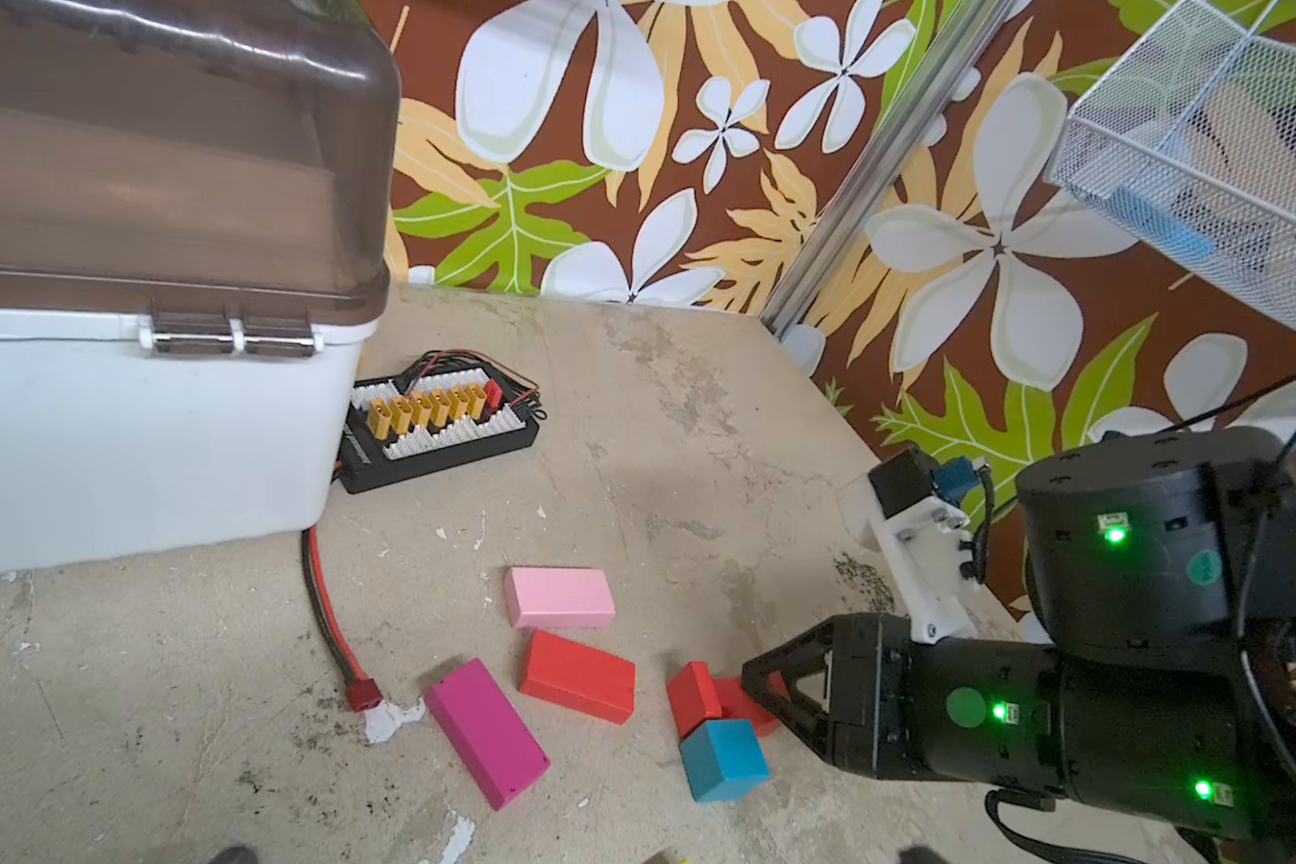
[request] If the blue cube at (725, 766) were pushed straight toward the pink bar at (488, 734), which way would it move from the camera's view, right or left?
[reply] Left.
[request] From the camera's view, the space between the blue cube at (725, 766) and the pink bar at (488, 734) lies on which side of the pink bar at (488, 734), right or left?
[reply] Right.
